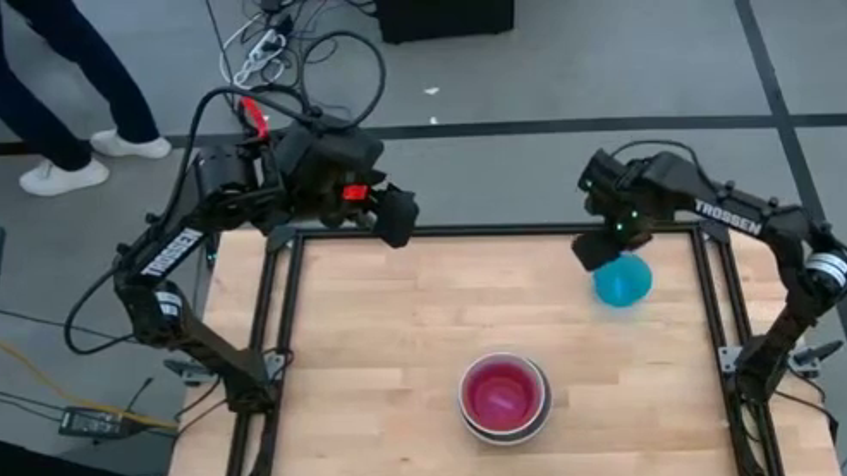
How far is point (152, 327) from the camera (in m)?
0.655
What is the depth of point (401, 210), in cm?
64.0
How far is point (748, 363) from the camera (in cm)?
91.2
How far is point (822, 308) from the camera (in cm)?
71.0
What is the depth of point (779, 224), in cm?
68.5
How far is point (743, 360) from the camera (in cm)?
91.7
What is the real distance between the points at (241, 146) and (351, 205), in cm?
13.4
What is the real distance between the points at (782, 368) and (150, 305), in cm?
97.5
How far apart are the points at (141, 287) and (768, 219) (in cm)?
75.4
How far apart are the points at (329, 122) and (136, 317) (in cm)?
33.3
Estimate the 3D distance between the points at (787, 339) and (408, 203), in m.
0.597
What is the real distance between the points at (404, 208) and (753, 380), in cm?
65.5
